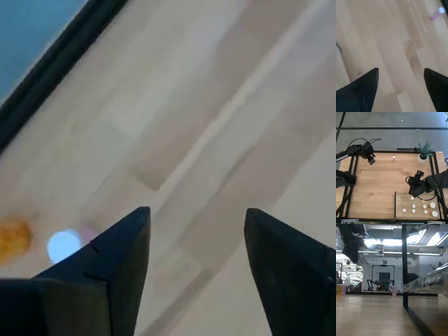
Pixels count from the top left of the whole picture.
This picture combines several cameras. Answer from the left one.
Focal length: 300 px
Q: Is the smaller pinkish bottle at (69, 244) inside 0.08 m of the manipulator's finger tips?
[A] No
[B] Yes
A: A
